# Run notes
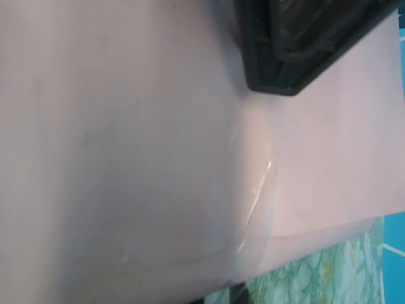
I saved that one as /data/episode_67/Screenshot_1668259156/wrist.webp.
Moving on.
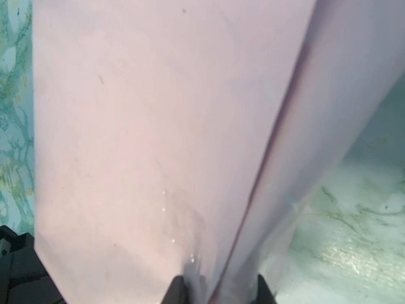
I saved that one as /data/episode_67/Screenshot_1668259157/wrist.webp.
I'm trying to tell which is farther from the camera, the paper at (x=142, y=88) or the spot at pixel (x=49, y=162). The spot at pixel (x=49, y=162).
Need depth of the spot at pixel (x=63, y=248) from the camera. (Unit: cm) Approx. 13.3 centimetres.
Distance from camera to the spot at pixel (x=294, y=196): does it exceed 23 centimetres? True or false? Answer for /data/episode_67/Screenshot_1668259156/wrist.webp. False.
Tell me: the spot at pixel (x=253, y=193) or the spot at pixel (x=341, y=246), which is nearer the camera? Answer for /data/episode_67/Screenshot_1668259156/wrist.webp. The spot at pixel (x=253, y=193).
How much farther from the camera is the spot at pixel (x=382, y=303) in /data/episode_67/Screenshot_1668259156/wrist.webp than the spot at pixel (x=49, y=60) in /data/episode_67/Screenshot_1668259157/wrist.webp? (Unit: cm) 33.2 centimetres.
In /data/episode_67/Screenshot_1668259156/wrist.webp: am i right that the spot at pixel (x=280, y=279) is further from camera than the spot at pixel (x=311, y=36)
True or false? True.
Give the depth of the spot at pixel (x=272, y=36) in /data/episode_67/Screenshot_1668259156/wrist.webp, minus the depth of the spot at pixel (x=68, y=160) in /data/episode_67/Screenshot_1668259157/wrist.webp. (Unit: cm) -5.1 centimetres.
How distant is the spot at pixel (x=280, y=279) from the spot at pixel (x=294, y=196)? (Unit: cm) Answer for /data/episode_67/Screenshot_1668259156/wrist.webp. Approx. 16.5 centimetres.
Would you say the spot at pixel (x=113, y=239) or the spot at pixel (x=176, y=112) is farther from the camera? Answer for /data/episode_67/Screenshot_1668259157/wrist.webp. The spot at pixel (x=113, y=239).
